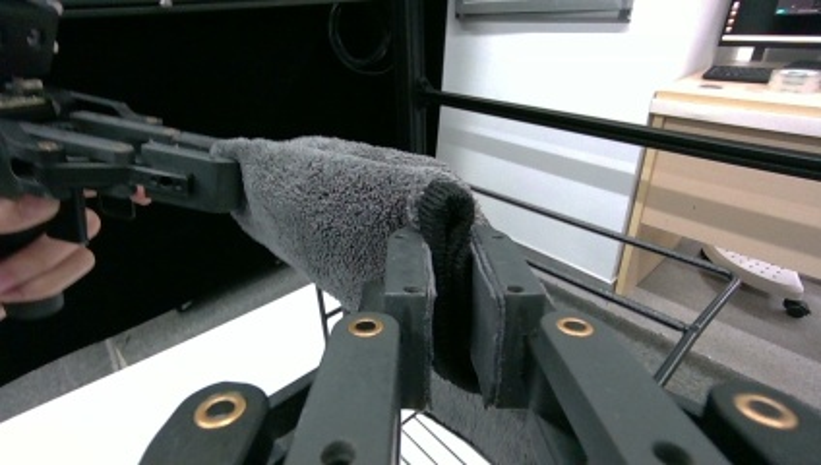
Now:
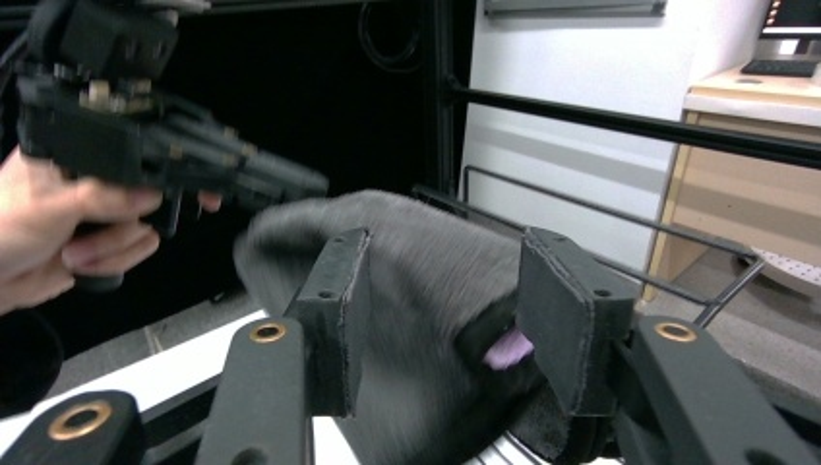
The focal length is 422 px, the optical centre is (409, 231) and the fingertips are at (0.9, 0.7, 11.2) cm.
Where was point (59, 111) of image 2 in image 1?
out of view
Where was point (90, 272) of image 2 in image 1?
[15, 299]
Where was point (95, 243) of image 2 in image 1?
[13, 267]
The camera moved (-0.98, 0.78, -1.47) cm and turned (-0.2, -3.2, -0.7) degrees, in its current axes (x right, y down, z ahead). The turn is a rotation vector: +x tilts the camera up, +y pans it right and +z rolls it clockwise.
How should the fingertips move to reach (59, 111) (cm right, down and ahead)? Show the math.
In image 1: out of view, so can't triangulate
Depth ~ 17.8 cm
Right of the camera = (x - centre x) * depth / focal length = (59 - 409) * 17.8 / 422 = -14.8 cm
Down from the camera = (y - centre y) * depth / focal length = (111 - 231) * 17.8 / 422 = -5.1 cm
From the fingertips = (right, down, depth) - fingertips = (-14.8, -5.1, 17.8) - (0.9, 0.7, 11.2) = (-15.7, -5.8, 6.6) cm
If I closed now, would that point be between the fingertips? no
